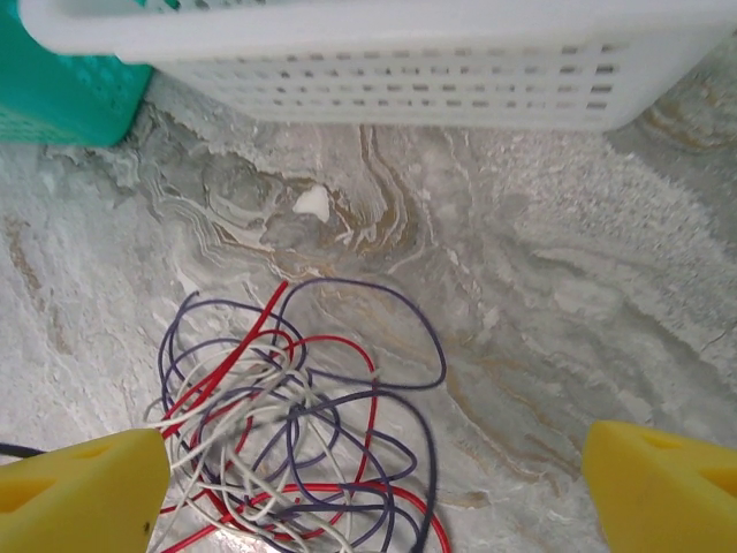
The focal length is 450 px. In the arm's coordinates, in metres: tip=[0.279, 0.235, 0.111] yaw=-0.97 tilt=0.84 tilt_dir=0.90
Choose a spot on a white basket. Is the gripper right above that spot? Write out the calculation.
White basket: pixel (523, 63)
Going straight down, the gripper lands at: (448, 443)
Offset right in the image: about 0.044 m
Offset up in the image: about 0.113 m
Image right, in the arm's axes = (cos(yaw), sin(yaw)) = (cos(-0.97), sin(-0.97)) = (0.565, -0.825)
Image up, in the arm's axes = (-sin(yaw), cos(yaw)) = (0.825, 0.565)
Move = offset right * image right + offset up * image up = 0.044 * (0.565, -0.825) + 0.113 * (0.825, 0.565) = (0.118, 0.028) m
Target = tip + move = (0.279, 0.235) + (0.118, 0.028) = (0.397, 0.263) m
Distance to move = sqrt(0.118^2 + 0.028^2) = 0.121 m
Lined up (within 0.02 m)? 0.121 >= 0.02, so no
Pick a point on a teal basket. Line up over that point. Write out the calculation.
Teal basket: pixel (81, 100)
Going straight down, the gripper lands at: (448, 443)
Offset right in the image: about -0.178 m
Offset up in the image: about 0.178 m
Image right, in the arm's axes = (cos(yaw), sin(yaw)) = (cos(-0.97), sin(-0.97)) = (0.565, -0.825)
Image up, in the arm's axes = (-sin(yaw), cos(yaw)) = (0.825, 0.565)
Move = offset right * image right + offset up * image up = -0.178 * (0.565, -0.825) + 0.178 * (0.825, 0.565) = (0.046, 0.247) m
Target = tip + move = (0.279, 0.235) + (0.046, 0.247) = (0.325, 0.482) m
Distance to move = sqrt(0.046^2 + 0.247^2) = 0.251 m
Lined up to begin with (within 0.02 m)? 0.251 >= 0.02, so no
